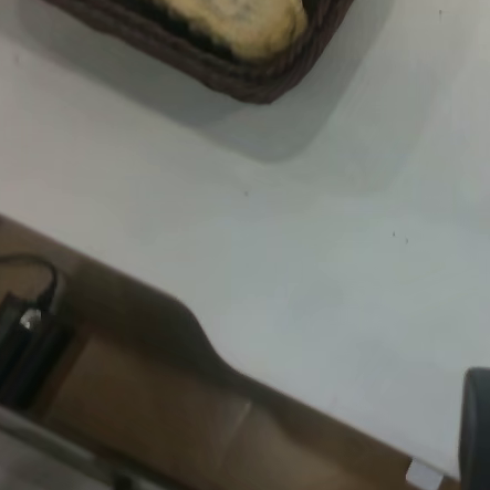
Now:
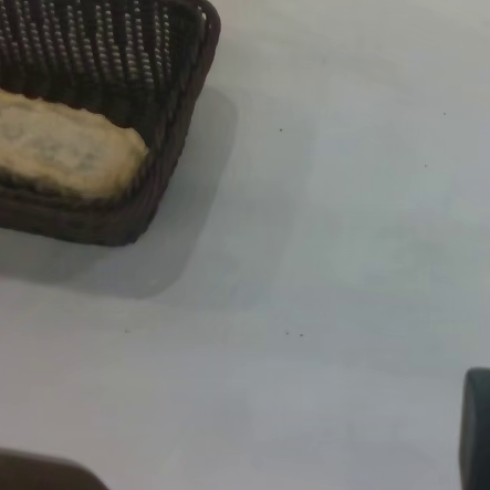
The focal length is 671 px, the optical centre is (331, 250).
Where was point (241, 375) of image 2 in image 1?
[342, 262]
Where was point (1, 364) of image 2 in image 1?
[130, 191]
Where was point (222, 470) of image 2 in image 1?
[306, 343]
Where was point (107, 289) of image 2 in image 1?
[236, 143]
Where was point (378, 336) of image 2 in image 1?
[482, 260]
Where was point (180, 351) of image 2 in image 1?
[291, 223]
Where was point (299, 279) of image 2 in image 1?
[419, 181]
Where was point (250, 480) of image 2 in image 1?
[329, 359]
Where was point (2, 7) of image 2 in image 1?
out of view
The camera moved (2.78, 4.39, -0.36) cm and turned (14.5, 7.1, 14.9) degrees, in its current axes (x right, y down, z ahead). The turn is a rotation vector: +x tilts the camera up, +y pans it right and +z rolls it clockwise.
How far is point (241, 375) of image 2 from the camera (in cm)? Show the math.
Same point in image 1: (342, 262)
Lens distortion: small
Corrected for the turn = (342, 262) rotated by (-14.5, -7.1, -14.9) degrees = (284, 443)
Shift in y = 443 − 375 = 68 px
Pixels from centre = 443 − 250 = 193 px
Depth = (focal length × move down − pixels from centre × move ahead) / shift = (671 × 4.39 − 193 × (-0.36)) / 68 = (2945.69 − (-69.48)) / 68 = 3015.17 / 68 = 44.3 cm
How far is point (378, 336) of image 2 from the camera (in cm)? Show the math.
Same point in image 1: (482, 260)
Lens distortion: small
Corrected for the turn = (482, 260) rotated by (-14.5, -7.1, -14.9) degrees = (420, 401)
Shift in y = 401 − 336 = 65 px
Pixels from centre = 401 − 250 = 151 px
Depth = (focal length × move down − pixels from centre × move ahead) / shift = (671 × 4.39 − 151 × (-0.36)) / 65 = (2945.69 − (-54.36)) / 65 = 3000.05 / 65 = 46.2 cm
